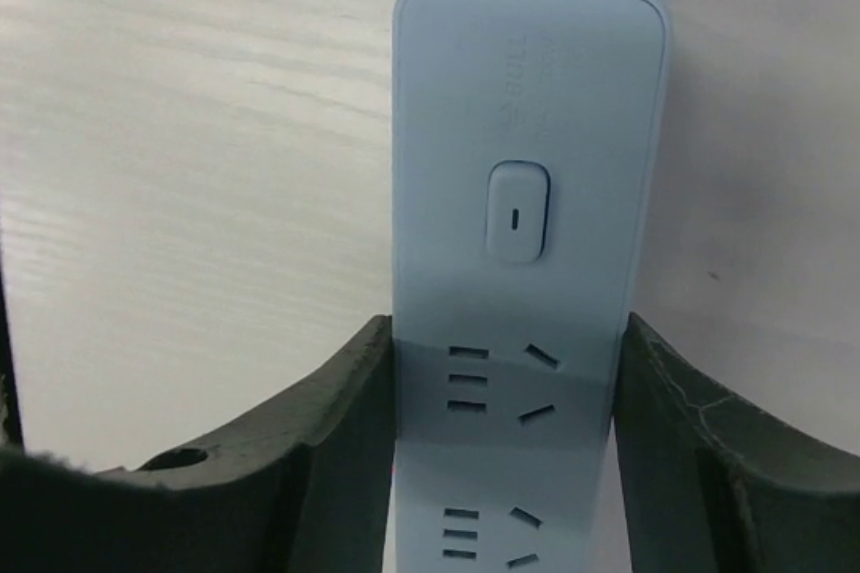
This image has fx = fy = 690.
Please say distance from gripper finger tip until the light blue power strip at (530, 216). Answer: 4.1 cm, roughly.
